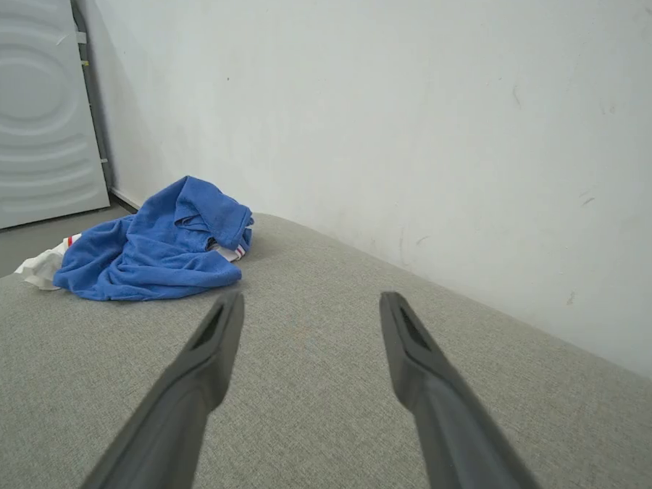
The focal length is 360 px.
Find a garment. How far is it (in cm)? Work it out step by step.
Location: (156, 247)
Opposite edges: (56, 271), (252, 219)
Apparent span = √((252 - 56)² + (271 - 219)²) = 203 px
Actual span ≈ 22.3 cm
Depth = focal length · actual span / apparent span = 360 · 22.3 / 203 = 39.5 cm
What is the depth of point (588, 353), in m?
0.37
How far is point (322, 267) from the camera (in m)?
0.46
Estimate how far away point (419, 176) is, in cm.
57.1
